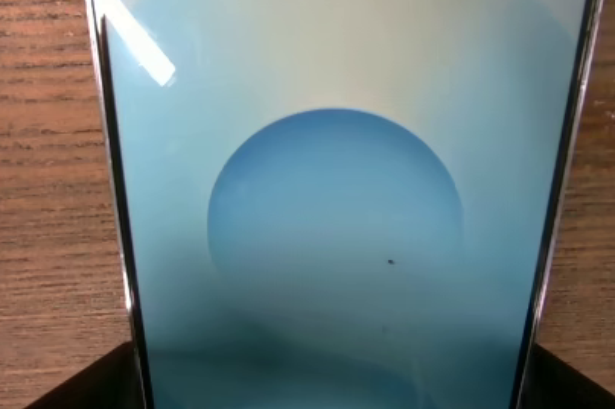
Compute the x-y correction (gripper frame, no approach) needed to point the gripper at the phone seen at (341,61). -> 2 millimetres right, 59 millimetres up
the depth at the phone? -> 68 millimetres
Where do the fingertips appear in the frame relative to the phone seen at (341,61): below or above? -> below
